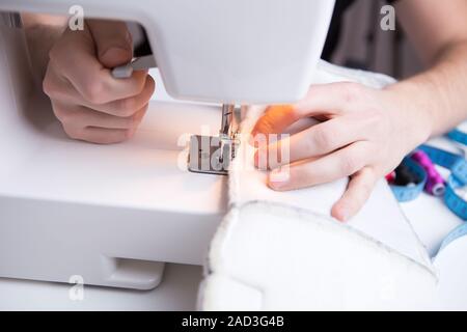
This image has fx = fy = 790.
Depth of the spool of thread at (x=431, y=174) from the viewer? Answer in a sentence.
The spool of thread at (x=431, y=174) has a depth from the camera of 72.3 cm.
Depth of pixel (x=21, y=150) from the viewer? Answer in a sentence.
Pixel (x=21, y=150) has a depth from the camera of 61.5 cm.
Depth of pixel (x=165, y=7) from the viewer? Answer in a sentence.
Pixel (x=165, y=7) has a depth from the camera of 51.3 cm.
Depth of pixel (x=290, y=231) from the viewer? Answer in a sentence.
Pixel (x=290, y=231) has a depth from the camera of 52.5 cm.
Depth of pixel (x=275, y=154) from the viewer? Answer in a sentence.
Pixel (x=275, y=154) has a depth from the camera of 60.1 cm.
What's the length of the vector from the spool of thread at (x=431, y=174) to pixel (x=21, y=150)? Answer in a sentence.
The spool of thread at (x=431, y=174) and pixel (x=21, y=150) sit about 36.3 cm from each other.
